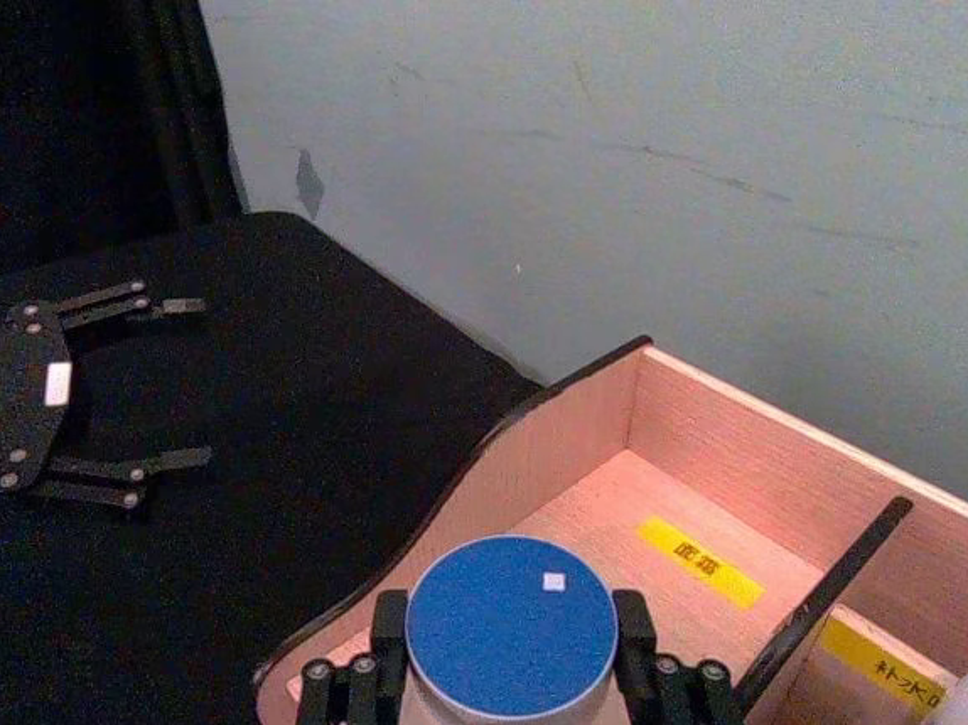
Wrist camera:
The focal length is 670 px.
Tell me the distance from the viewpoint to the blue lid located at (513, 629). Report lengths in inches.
roughly 5.6 inches
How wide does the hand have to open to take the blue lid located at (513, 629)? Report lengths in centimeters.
roughly 4.6 centimeters
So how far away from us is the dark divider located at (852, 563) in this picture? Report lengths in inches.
roughly 7.4 inches
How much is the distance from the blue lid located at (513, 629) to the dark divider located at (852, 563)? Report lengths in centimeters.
roughly 10.8 centimeters
